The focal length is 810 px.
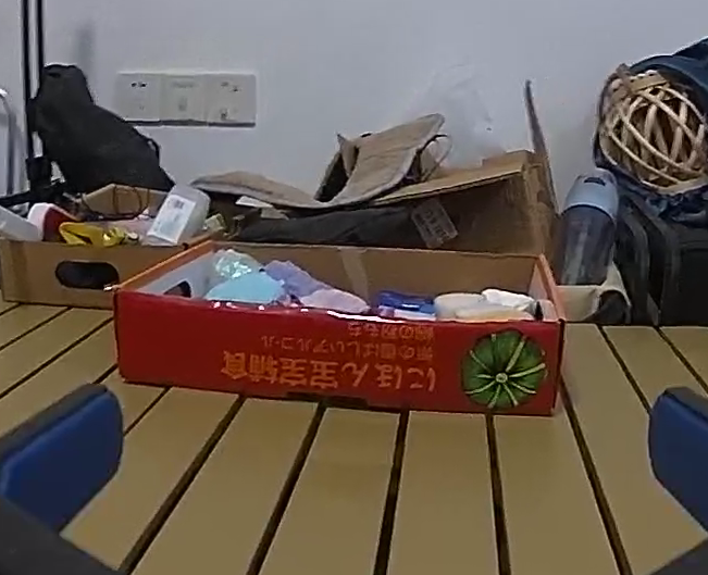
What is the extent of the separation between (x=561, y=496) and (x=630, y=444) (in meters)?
0.091

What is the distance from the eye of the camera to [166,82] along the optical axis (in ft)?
4.478

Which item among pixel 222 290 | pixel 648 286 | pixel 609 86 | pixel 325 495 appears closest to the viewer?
pixel 325 495

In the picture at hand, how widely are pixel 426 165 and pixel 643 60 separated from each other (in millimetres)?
457

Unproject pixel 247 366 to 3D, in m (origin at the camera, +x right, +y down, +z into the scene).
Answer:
(-0.077, 0.058, 0.583)

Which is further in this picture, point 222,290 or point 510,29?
point 510,29

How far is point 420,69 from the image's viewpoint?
130.8cm

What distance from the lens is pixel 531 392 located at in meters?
0.554

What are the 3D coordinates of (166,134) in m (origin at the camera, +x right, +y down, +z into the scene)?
(-0.332, -0.266, 1.387)

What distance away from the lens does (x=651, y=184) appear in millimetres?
1140

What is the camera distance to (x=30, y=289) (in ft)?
2.665

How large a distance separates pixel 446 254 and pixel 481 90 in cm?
61.7

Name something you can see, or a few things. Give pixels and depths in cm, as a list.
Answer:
- red cardboard box (340, 362): 56.9 cm
- slatted wooden table (344, 490): 45.9 cm

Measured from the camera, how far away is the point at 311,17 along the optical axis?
131.1 cm

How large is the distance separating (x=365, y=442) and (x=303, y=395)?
0.075 metres

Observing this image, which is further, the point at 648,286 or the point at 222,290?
the point at 648,286

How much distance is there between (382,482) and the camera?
47.1 cm

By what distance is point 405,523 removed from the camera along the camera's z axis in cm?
42.0
